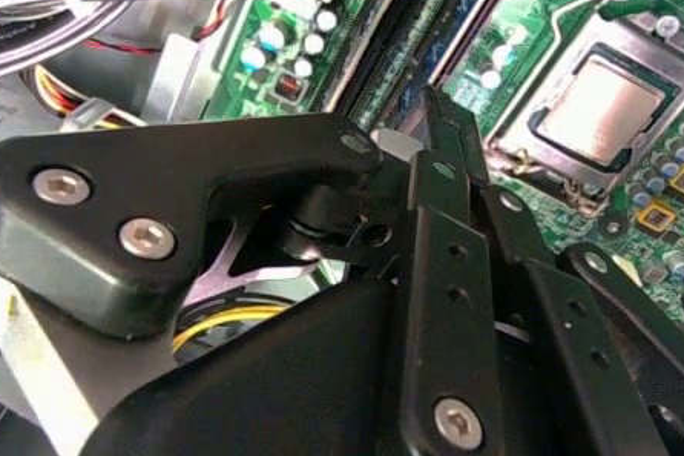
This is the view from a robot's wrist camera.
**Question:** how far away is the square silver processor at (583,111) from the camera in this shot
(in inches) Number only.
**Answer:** 8.0

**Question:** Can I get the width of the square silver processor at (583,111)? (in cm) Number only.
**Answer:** 5.7

